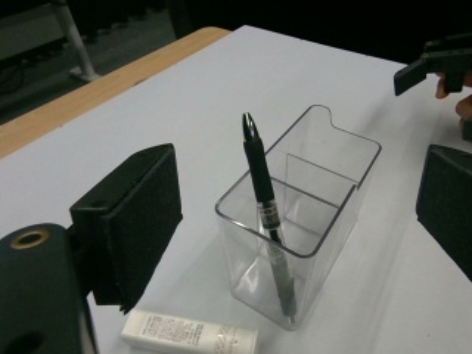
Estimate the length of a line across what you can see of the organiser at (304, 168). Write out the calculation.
Actual size ≈ 15.1 cm
Edges: (239, 299), (334, 126)
Size in pixels = √((334 − 239)² + (299 − 126)²) = 197 px
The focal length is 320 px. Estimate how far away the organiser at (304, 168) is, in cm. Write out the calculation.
Depth = focal length × actual size / size in pixels = 320 × 15.1 / 197 = 24.5 cm
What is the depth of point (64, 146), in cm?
36.7
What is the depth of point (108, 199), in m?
0.071
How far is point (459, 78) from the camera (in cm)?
34.1
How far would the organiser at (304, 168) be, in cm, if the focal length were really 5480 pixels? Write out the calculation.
Depth = focal length × actual size / size in pixels = 5480 × 15.1 / 197 = 420.0 cm
